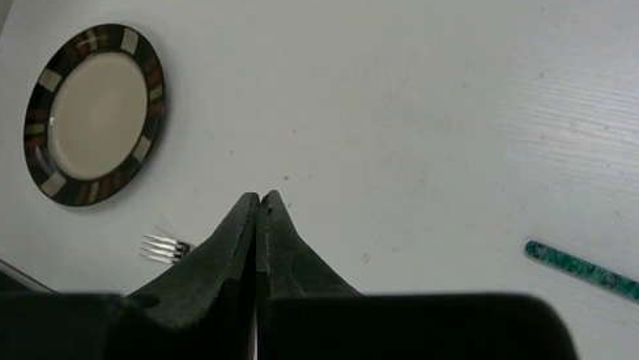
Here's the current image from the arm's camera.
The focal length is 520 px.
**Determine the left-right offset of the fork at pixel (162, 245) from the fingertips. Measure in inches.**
The left/right gap between the gripper fingers and the fork at pixel (162, 245) measures 4.6 inches to the left.

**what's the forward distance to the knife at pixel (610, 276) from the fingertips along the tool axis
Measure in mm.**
Ignoring sideways offset, the knife at pixel (610, 276) is ahead of the fingertips along the tool axis by 73 millimeters.

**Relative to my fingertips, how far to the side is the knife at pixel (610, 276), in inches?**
The arm's lateral step to align the jaws with the knife at pixel (610, 276) is 9.5 inches to the right.

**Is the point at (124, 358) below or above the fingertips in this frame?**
The point at (124, 358) appears below the fingertips in the frame.

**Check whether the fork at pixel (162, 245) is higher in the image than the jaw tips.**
No.

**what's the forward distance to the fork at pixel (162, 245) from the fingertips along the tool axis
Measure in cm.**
Ignoring sideways offset, the fork at pixel (162, 245) is ahead of the fingertips along the tool axis by 17.8 centimeters.

